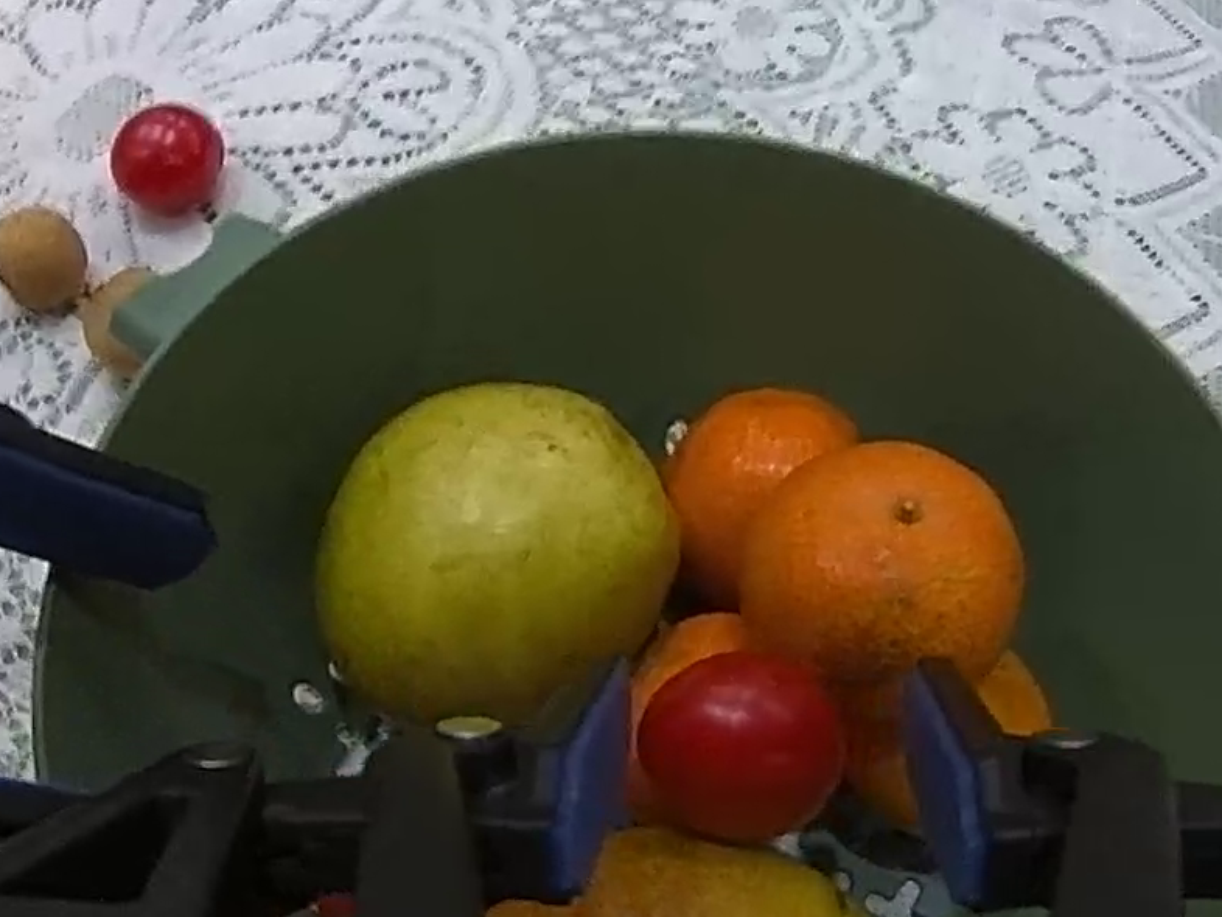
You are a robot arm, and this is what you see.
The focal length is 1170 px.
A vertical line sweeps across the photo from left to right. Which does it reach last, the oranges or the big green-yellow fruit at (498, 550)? the oranges
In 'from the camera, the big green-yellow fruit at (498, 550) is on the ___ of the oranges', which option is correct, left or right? left
